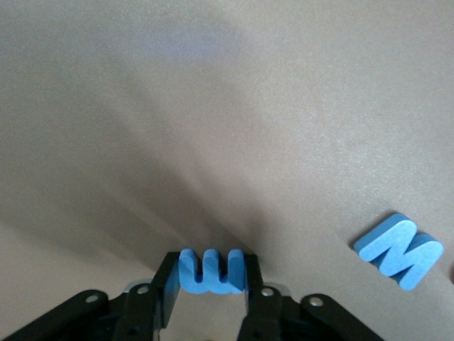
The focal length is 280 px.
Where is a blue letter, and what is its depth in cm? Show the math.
Location: (402, 255)
Edges: (373, 229), (427, 271)
Size in pixels = √((427 - 373)² + (271 - 229)²) = 68 px
Physical size ≈ 3.7 cm
Depth = focal length × physical size / size in pixels = 280 × 3.7 / 68 = 15.2 cm
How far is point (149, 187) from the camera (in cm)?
14.5
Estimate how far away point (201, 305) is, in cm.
16.4
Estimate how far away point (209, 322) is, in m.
0.167
